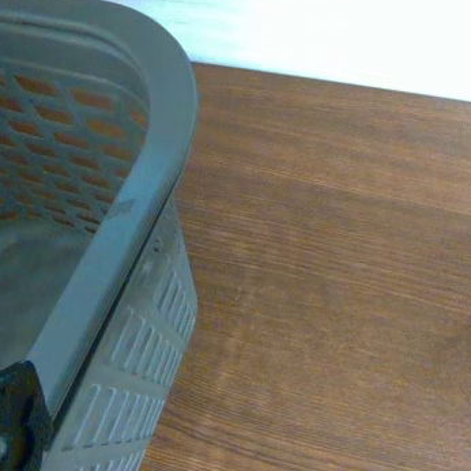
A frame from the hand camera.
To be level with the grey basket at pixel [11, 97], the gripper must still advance 0.204 metres.
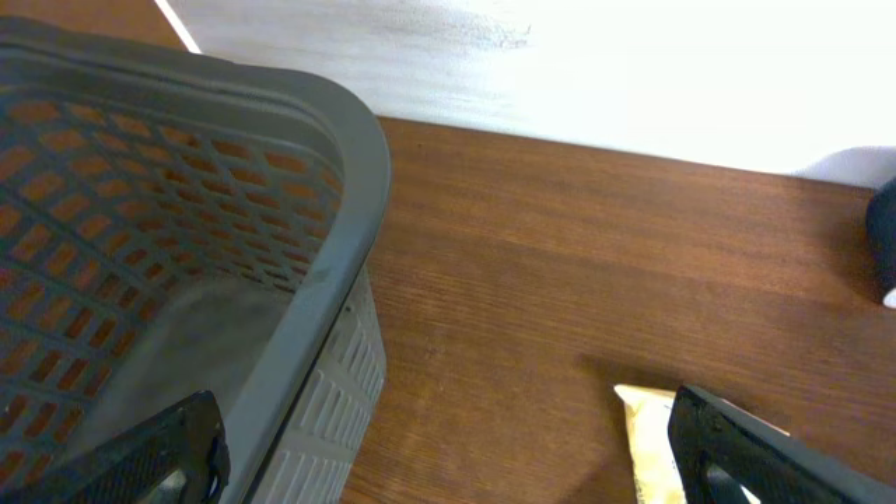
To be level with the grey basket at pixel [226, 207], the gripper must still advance 0.228 metres.
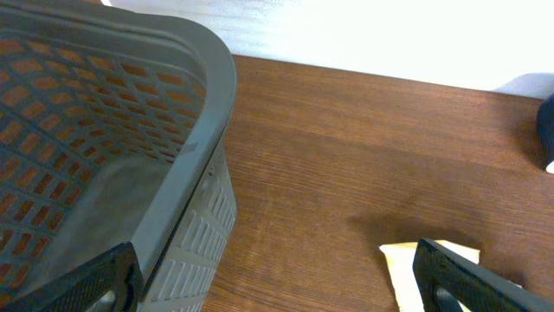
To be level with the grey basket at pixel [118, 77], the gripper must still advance 0.210 metres.
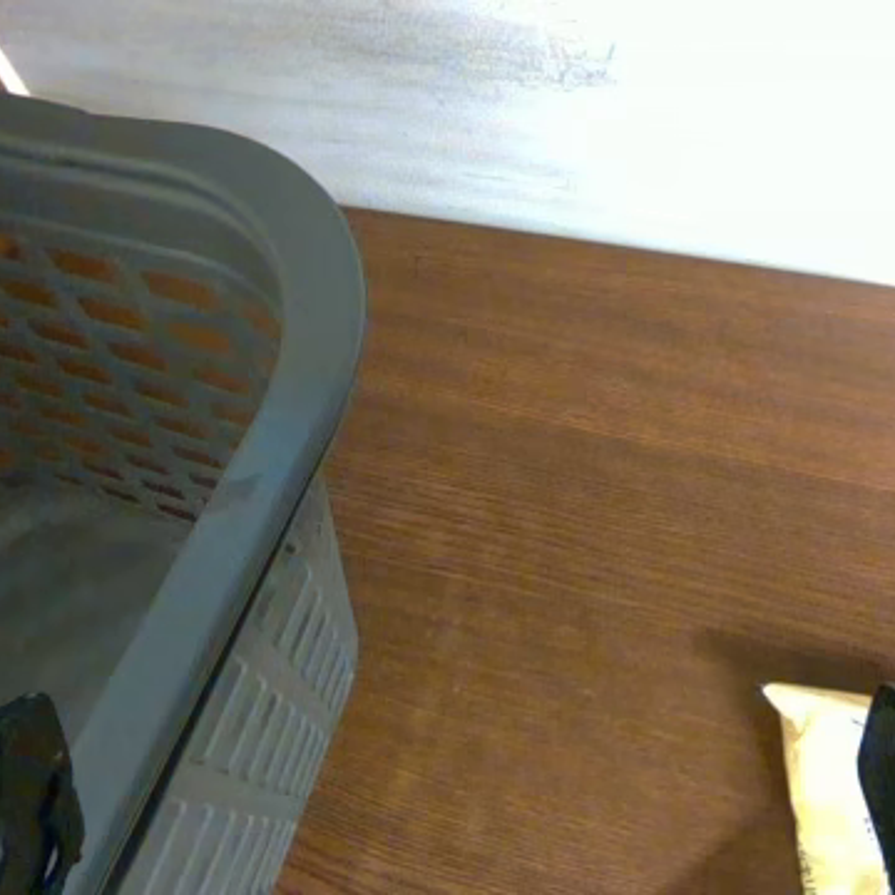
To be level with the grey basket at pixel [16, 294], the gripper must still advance 0.211 metres.
